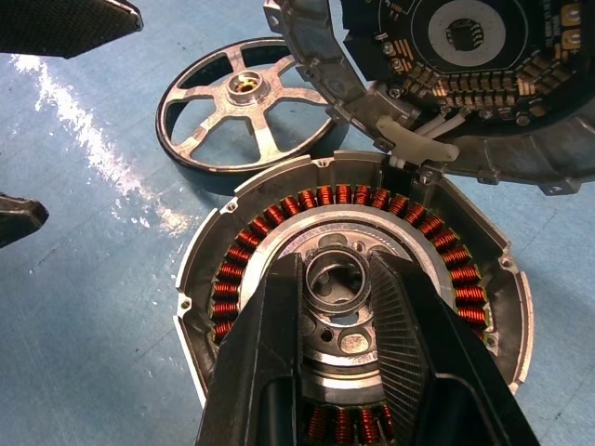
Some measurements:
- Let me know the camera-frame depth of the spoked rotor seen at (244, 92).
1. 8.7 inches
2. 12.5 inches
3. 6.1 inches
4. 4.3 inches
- 3.
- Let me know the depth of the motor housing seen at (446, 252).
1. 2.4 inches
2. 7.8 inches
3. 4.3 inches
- 3.
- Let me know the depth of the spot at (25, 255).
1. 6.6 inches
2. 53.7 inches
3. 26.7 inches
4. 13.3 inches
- 1.
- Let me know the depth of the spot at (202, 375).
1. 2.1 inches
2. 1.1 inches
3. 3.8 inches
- 3.
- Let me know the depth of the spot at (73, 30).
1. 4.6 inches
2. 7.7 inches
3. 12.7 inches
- 1.
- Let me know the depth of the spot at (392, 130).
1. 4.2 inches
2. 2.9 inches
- 1.
